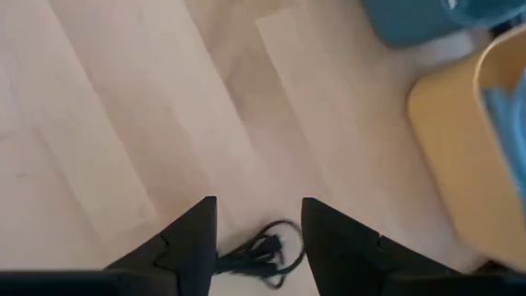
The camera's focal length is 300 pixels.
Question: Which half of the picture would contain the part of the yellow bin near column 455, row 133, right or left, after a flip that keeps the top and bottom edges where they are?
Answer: Left

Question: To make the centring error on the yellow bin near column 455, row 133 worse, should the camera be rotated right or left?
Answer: Left

